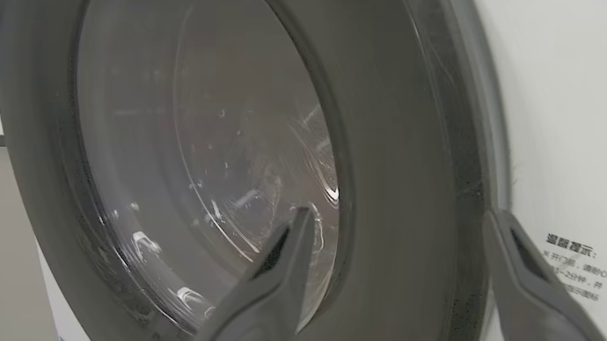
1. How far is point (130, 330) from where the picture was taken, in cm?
Approximately 42.3 cm.
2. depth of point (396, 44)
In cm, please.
Approximately 16.3 cm.
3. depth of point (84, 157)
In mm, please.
Approximately 432 mm.
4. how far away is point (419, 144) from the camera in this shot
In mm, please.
Approximately 171 mm.
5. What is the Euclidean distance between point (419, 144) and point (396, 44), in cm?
Approximately 4.1 cm.
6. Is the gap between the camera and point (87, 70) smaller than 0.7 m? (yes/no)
Yes.
